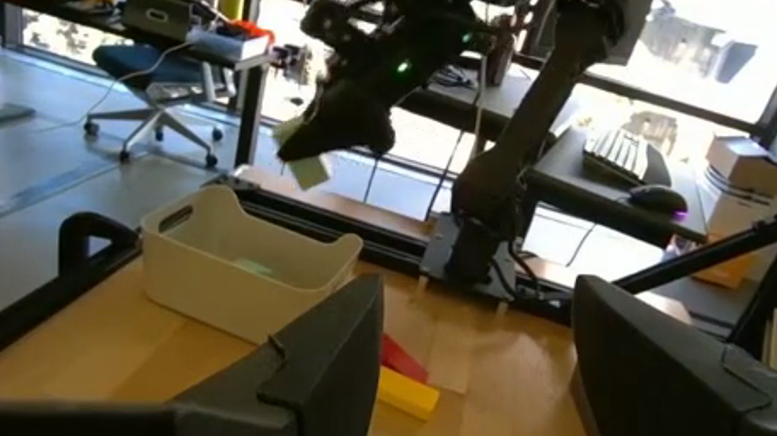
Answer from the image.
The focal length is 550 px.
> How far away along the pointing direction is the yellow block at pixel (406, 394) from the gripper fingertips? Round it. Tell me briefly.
Approximately 33 cm.
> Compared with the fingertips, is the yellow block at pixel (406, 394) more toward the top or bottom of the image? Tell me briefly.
The yellow block at pixel (406, 394) is closer to the bottom edge than the fingertips.
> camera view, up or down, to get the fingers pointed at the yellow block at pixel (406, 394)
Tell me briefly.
Down.
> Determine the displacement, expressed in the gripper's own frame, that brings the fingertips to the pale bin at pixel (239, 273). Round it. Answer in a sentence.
Measured from the fingertips in the tool frame, the pale bin at pixel (239, 273) lies 18 cm to the left, 18 cm down and 36 cm forward.
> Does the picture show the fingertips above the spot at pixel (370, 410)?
Yes.
